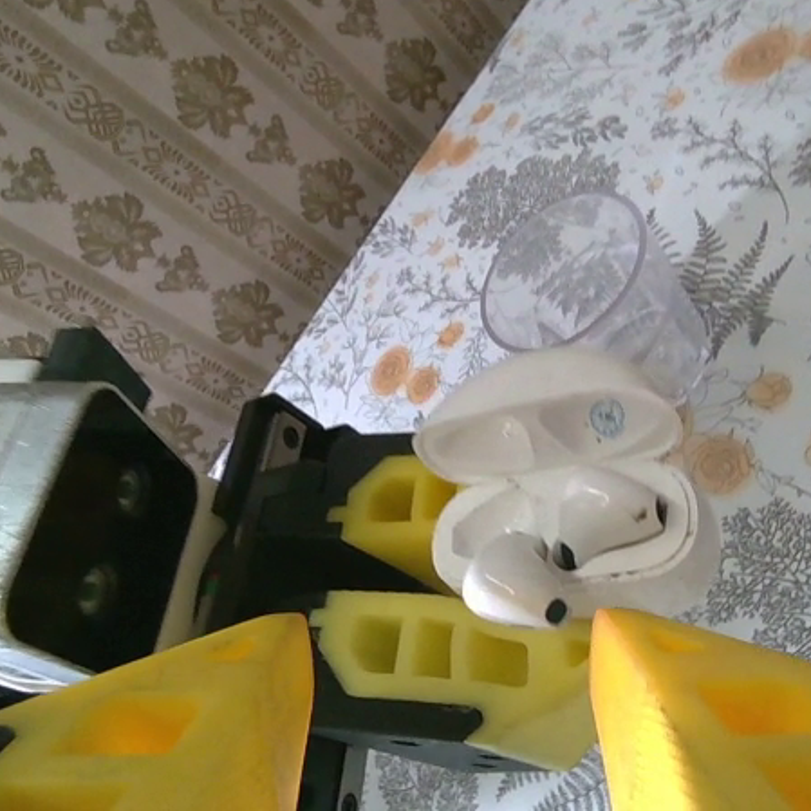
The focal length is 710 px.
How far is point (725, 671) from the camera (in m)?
0.072
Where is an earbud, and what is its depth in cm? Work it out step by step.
Pixel: (512, 586)
Endpoints: (465, 578), (559, 578)
Size in pixels = 559 - 465 = 94 px
Physical size ≈ 1.6 cm
Depth = focal length × physical size / size in pixels = 710 × 1.6 / 94 = 12.1 cm
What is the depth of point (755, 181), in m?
0.373
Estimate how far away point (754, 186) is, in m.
0.372
